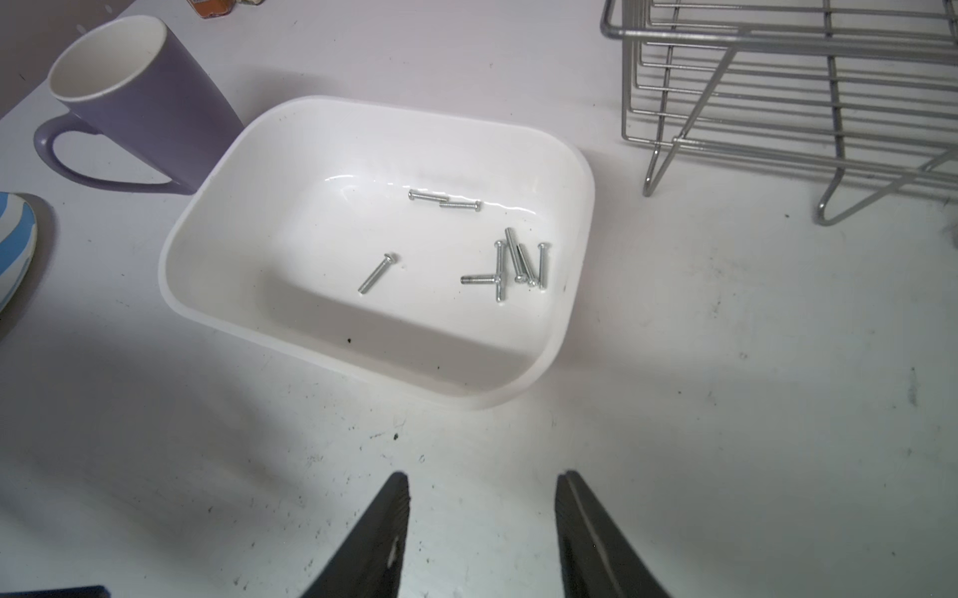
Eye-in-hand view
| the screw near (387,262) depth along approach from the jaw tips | 17 centimeters |
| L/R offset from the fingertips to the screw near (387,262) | 7 centimeters left |
